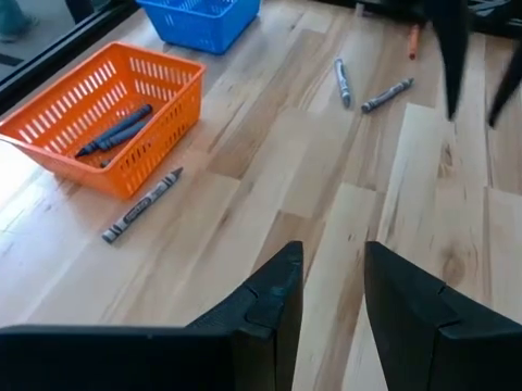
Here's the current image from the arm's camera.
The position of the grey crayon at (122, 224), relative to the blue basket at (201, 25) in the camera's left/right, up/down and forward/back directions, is 28 millimeters to the left, 228 millimeters down and 128 millimeters back.
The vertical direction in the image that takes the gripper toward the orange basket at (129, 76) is up.
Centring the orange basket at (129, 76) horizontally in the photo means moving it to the right.
